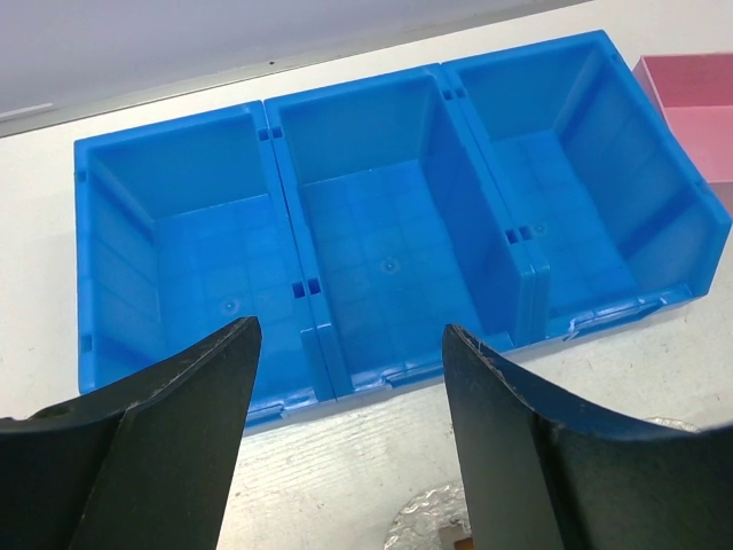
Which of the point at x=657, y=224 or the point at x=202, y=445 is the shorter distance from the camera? The point at x=202, y=445, I think.
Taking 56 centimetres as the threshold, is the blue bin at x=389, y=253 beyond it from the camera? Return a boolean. False
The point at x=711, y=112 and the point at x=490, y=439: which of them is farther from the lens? The point at x=711, y=112 lies farther out.
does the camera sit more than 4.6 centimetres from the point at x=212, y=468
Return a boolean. True
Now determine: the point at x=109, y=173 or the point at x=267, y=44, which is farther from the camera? Looks like the point at x=267, y=44.
